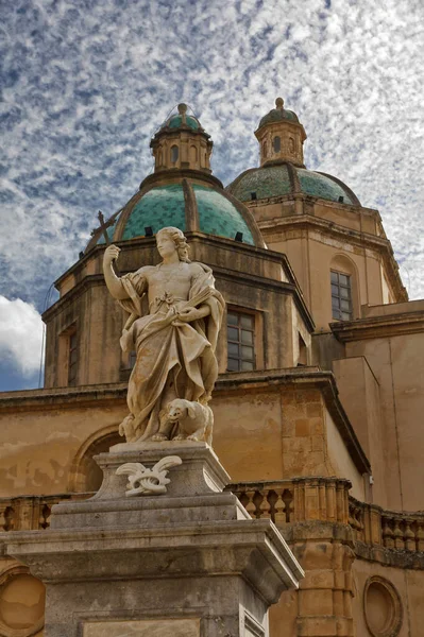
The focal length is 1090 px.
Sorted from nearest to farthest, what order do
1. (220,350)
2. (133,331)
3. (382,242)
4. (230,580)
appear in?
(230,580) → (133,331) → (220,350) → (382,242)

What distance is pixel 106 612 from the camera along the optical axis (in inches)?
352

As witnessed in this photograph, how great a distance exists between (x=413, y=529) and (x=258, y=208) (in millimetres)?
18632

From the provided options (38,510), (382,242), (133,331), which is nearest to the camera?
(133,331)

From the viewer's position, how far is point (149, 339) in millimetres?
10367

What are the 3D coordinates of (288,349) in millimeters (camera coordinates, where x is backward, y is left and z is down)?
(-27578, -1933, 792)

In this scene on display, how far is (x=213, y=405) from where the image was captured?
885 inches

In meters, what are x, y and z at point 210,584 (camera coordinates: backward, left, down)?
(-8.85, 0.01, 2.16)

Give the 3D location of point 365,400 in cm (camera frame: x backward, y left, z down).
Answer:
(-2778, -389, 210)

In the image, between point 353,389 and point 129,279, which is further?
point 353,389

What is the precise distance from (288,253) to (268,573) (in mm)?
27297

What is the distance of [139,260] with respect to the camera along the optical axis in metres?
27.7

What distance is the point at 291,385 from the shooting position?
2197 centimetres

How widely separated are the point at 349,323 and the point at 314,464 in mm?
9738

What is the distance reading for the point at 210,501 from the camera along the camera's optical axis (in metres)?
9.09

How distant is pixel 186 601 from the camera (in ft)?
29.1

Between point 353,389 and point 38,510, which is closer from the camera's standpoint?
point 38,510

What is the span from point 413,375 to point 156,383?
2012cm

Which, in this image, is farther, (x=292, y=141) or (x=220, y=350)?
(x=292, y=141)

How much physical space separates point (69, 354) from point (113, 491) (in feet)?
64.2

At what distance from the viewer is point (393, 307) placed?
31.0 meters

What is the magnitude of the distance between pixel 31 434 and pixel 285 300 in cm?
802

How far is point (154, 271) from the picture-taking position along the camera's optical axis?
11023 mm
